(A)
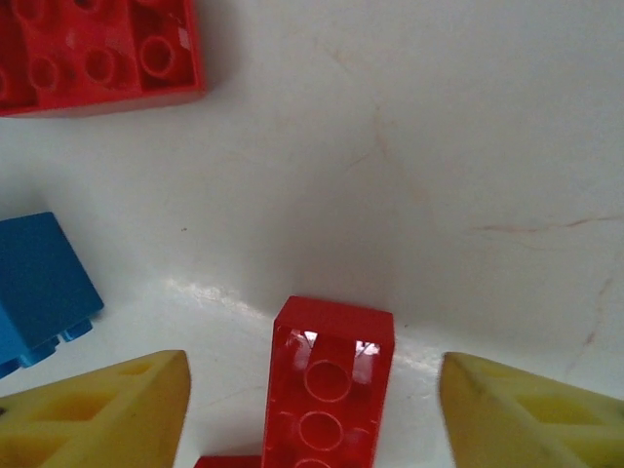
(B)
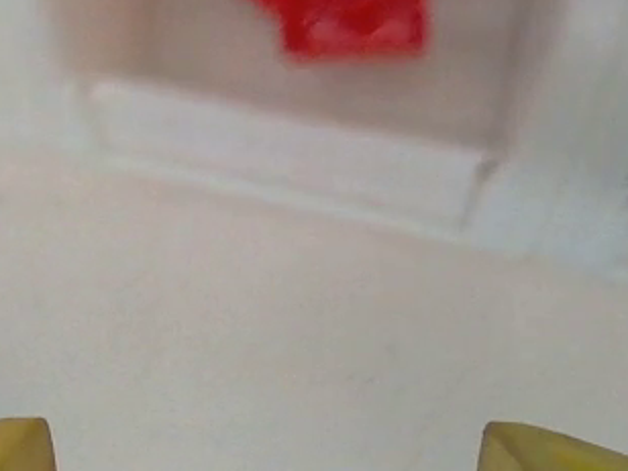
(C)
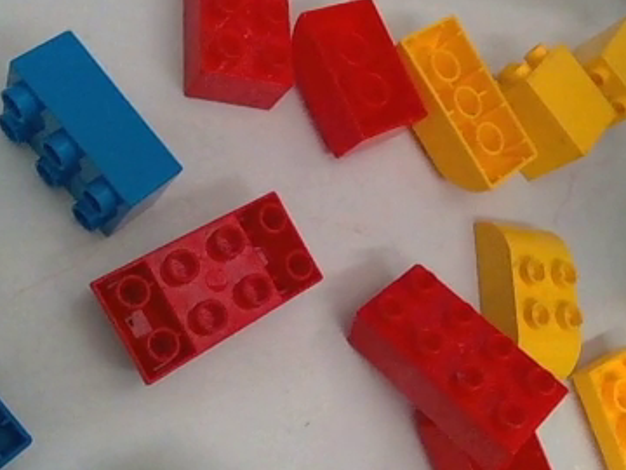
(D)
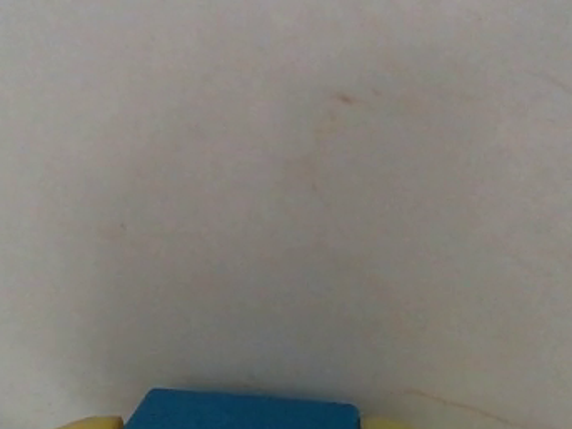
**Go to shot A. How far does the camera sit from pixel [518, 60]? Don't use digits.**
ten centimetres

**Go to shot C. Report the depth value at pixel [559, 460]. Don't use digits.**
twenty-six centimetres

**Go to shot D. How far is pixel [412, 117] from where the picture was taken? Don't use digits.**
ten centimetres

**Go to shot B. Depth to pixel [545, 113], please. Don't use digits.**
fifteen centimetres

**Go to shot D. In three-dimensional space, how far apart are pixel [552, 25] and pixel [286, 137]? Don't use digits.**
four centimetres

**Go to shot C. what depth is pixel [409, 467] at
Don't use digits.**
twenty-three centimetres

